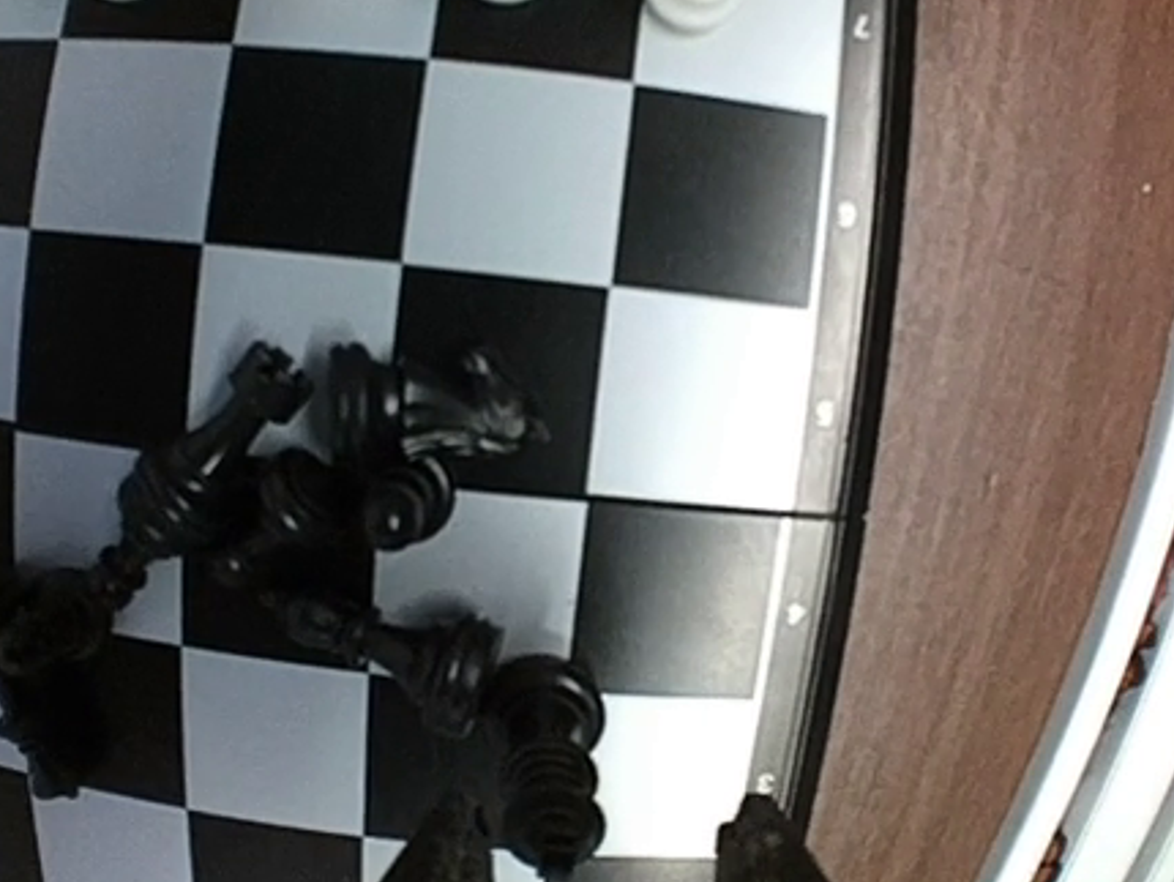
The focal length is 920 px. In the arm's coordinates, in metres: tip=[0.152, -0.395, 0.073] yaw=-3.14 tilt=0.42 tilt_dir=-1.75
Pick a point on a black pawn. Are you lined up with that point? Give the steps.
Black pawn: at (544, 700)
Going straight down, the gripper lands at: (592, 754)
Error right in the picture ≈ -0.006 m
Error up in the picture ≈ 0.003 m
Picture right, in the arm's axes = (cos(yaw), sin(yaw)) = (cos(-3.14), sin(-3.14)) = (-1.000, -0.002)
Picture up, in the arm's axes = (-sin(yaw), cos(yaw)) = (0.002, -1.000)
Move = error right * picture right + error up * picture up = -0.006 * (-1.000, -0.002) + 0.003 * (0.002, -1.000) = (0.006, -0.003) m
New position = tip + move = (0.152, -0.395) + (0.006, -0.003) = (0.158, -0.398) m
Length of the move = sqrt(0.006^2 + (-0.003)^2) = 0.007 m
Lined up (within 0.02 m)? 0.007 < 0.02, so yes
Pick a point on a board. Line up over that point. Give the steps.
Board: at (9, 208)
Going straight down, the gripper lands at: (592, 754)
Error right in the picture ≈ -0.094 m
Error up in the picture ≈ 0.076 m
Picture right, in the arm's axes = (cos(yaw), sin(yaw)) = (cos(-3.14), sin(-3.14)) = (-1.000, -0.002)
Picture up, in the arm's axes = (-sin(yaw), cos(yaw)) = (0.002, -1.000)
Move = error right * picture right + error up * picture up = -0.094 * (-1.000, -0.002) + 0.076 * (0.002, -1.000) = (0.094, -0.076) m
New position = tip + move = (0.152, -0.395) + (0.094, -0.076) = (0.246, -0.471) m
Length of the move = sqrt(0.094^2 + (-0.076)^2) = 0.121 m
Lined up already (within 0.02 m)? 0.121 >= 0.02, so no
